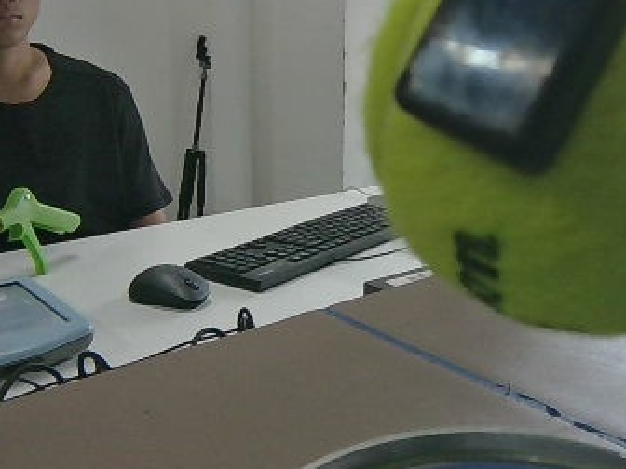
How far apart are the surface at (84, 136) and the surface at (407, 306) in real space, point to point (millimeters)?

Roughly 735 mm in a straight line.

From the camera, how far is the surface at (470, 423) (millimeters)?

Around 593 mm.

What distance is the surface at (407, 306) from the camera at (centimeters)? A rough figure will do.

82 cm, roughly.

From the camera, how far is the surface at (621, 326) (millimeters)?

The depth is 184 mm.

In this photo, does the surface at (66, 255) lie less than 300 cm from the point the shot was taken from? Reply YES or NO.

YES

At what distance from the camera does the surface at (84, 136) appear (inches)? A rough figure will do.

The surface at (84, 136) sits about 54 in away.

